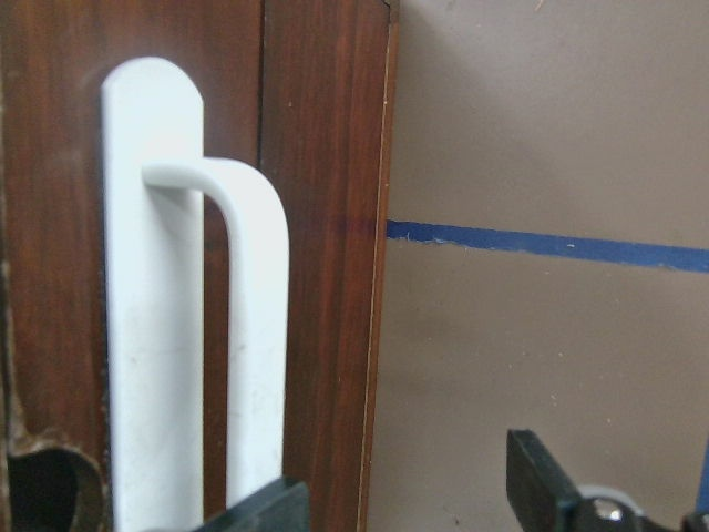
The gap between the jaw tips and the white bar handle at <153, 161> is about 11.0 cm.
